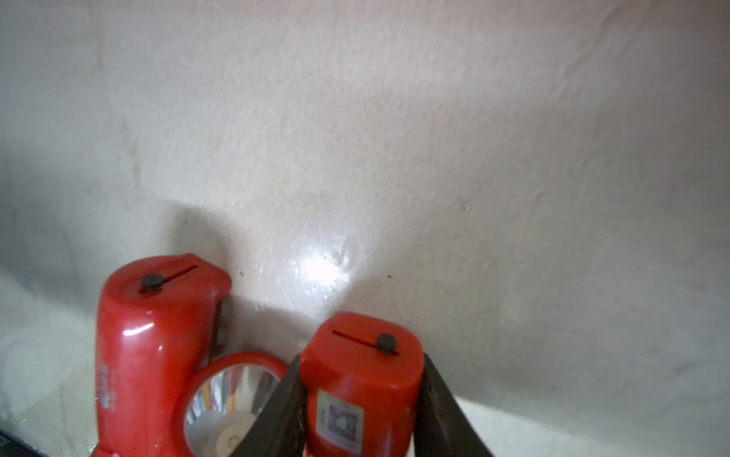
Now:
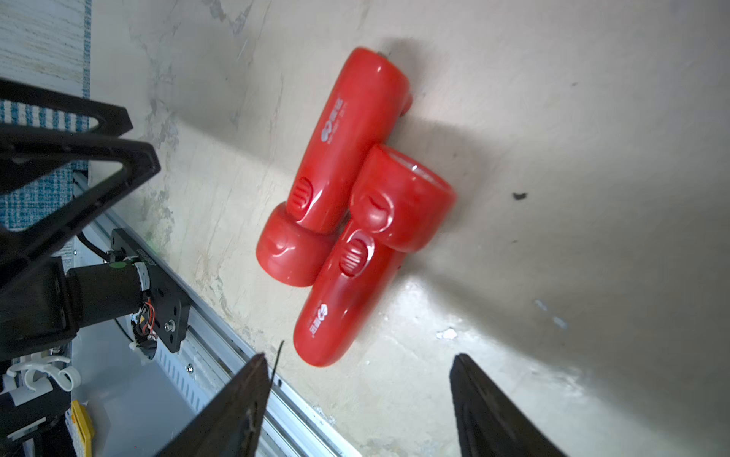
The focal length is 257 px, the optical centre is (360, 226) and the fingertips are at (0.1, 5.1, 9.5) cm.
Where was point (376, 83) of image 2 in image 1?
[148, 341]
